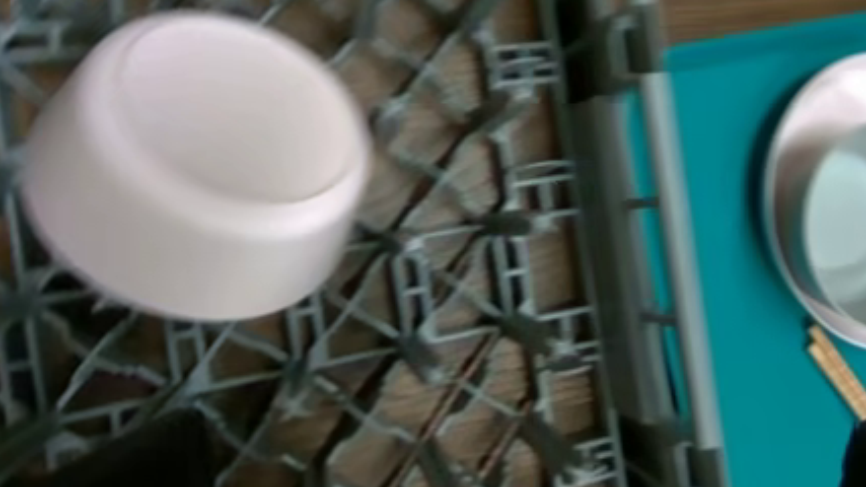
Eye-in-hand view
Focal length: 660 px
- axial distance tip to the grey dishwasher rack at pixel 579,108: 250 mm
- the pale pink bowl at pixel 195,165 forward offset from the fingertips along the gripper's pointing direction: 132 mm
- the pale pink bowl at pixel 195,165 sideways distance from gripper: left by 111 mm
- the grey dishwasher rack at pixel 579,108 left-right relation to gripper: right
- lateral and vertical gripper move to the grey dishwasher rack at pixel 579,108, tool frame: right by 24 mm / down by 28 mm
